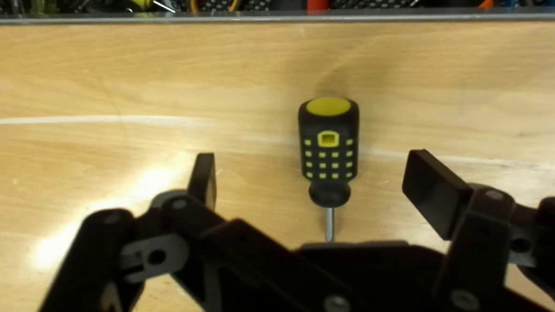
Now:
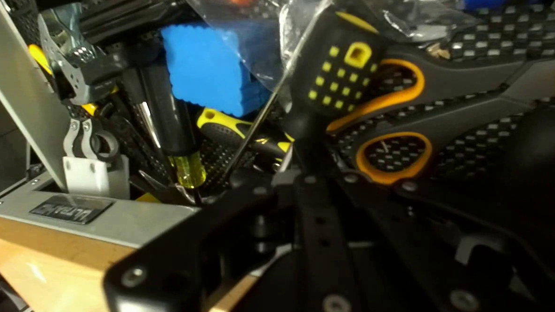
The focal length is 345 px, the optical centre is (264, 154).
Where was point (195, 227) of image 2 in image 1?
on the gripper
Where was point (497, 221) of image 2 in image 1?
on the gripper
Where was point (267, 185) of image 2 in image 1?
on the gripper
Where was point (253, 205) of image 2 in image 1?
on the gripper
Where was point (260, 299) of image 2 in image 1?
on the gripper
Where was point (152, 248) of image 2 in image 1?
on the gripper
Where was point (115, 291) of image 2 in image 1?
on the gripper
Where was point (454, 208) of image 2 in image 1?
on the gripper
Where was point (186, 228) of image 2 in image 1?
on the gripper
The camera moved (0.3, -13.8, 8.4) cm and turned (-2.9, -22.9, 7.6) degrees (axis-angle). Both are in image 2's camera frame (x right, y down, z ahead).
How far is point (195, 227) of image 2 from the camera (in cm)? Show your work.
Same point in image 1: it moves with the camera, so can't triangulate
Depth by eye ≈ 9.5 cm
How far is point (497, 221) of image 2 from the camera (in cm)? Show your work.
Same point in image 1: it moves with the camera, so can't triangulate
Depth by eye ≈ 10.6 cm
